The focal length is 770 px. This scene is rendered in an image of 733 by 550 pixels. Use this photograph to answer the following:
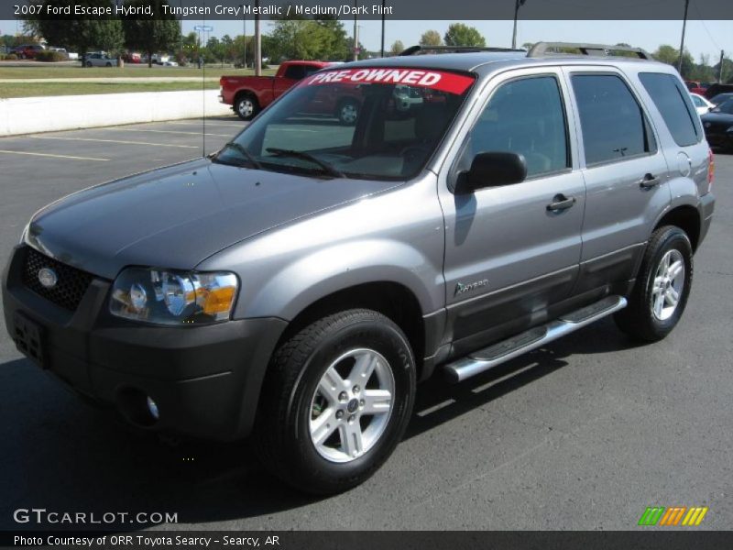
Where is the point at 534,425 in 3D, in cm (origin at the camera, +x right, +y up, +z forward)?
(87, -78, 402)

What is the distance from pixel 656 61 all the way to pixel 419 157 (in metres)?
2.64

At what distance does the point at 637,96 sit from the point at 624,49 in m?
0.65

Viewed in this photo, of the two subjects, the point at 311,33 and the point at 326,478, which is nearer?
the point at 326,478

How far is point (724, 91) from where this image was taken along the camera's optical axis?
81.5 ft

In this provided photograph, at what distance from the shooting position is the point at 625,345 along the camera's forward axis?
210 inches

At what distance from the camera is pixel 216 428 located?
9.43 feet

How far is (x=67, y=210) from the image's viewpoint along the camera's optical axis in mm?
3551

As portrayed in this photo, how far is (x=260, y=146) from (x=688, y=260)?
313 centimetres

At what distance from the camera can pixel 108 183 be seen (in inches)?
159

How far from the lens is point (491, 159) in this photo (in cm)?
349

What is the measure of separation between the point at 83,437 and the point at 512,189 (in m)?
2.43

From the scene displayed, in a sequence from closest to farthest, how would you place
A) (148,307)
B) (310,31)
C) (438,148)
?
1. (148,307)
2. (438,148)
3. (310,31)

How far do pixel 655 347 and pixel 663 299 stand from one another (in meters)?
0.35

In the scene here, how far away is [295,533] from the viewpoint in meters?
3.02

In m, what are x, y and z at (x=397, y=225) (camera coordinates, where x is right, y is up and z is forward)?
(0.13, 0.22, 3.33)

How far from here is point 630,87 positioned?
4.89 meters

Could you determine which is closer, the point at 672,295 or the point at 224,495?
the point at 224,495

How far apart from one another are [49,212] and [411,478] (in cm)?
209

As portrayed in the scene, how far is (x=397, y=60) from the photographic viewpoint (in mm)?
4422

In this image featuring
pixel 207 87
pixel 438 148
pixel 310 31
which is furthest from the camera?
pixel 310 31

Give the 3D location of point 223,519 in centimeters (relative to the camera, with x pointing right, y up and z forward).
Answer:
(-58, -99, 312)
